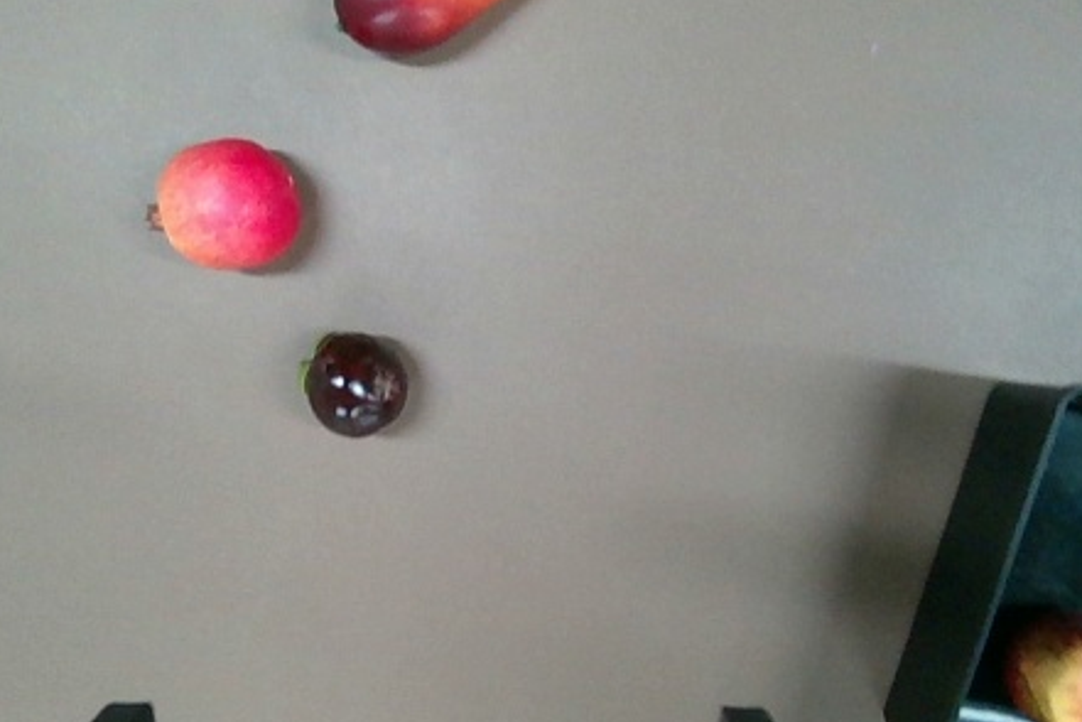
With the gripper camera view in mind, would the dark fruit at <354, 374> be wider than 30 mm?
Yes.
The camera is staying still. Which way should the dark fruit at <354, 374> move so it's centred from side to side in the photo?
Right.
